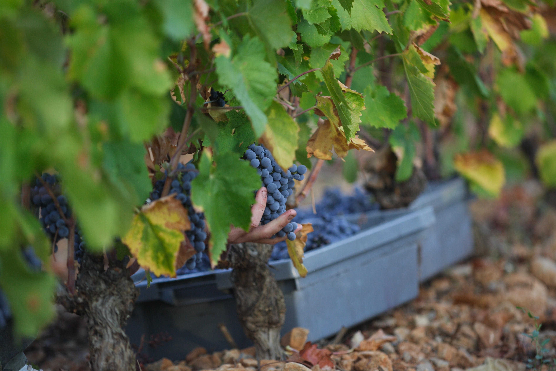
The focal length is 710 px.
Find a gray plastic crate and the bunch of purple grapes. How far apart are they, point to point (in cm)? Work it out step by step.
Gray plastic crate: pixel (308, 298), depth: about 125.5 cm
Bunch of purple grapes: pixel (186, 200), depth: about 90.1 cm
Offset in the image plane: about 25.0 cm
Depth offset = 125.5 - 90.1 = 35.4 cm
Distance = sqrt(offset in the image plane^2 + depth offset^2) = sqrt(25.0^2 + 35.4^2) = 43.3 cm
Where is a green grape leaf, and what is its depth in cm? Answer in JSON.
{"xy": [224, 195], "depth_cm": 83.6}
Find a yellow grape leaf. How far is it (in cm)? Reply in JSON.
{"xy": [158, 235], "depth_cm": 82.7}
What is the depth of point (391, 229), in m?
1.428
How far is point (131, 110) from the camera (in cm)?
71.3
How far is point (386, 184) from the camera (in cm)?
166.8
